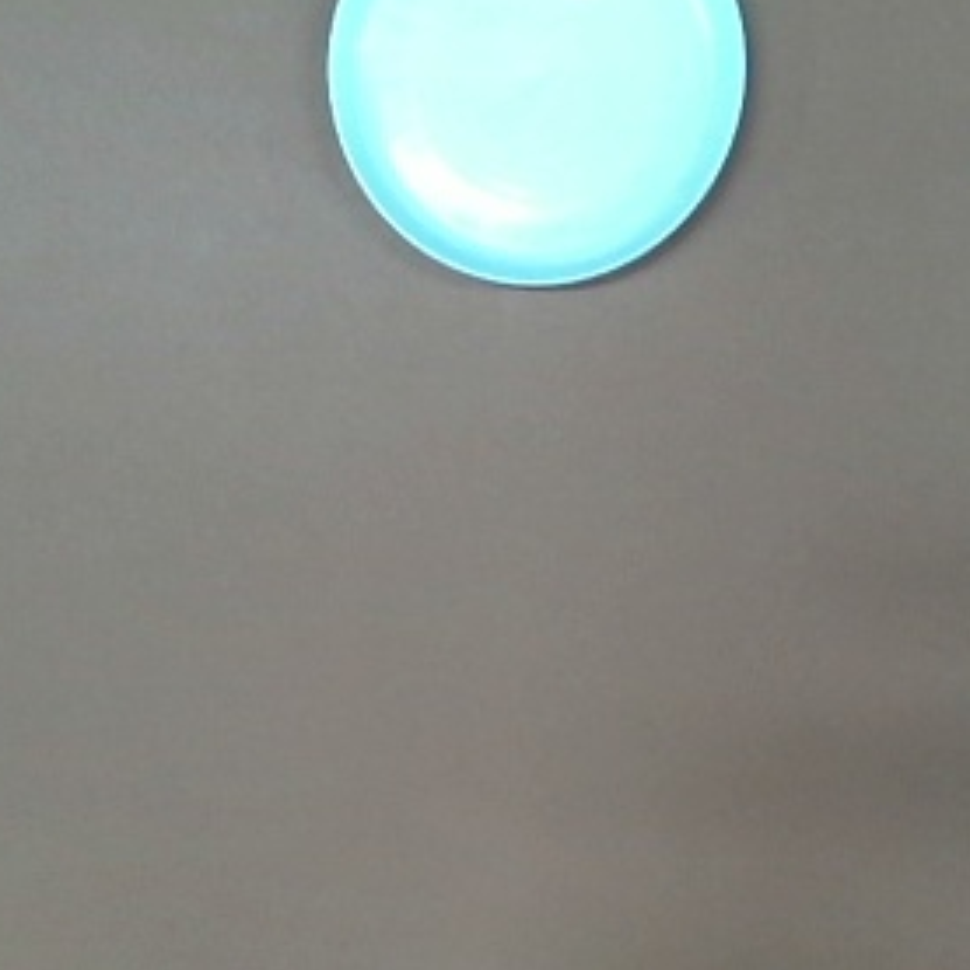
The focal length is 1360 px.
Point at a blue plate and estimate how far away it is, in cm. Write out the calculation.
Pixel: (537, 29)
Edge pixels: (330, 68), (744, 68)
Size in pixels = 744 - 330 = 414 px
Physical size ≈ 18.4 cm
Depth = focal length × physical size / size in pixels = 1360 × 18.4 / 414 = 60.4 cm
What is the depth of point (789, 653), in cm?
65.9
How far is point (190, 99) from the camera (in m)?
0.62
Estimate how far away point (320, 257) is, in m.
0.64
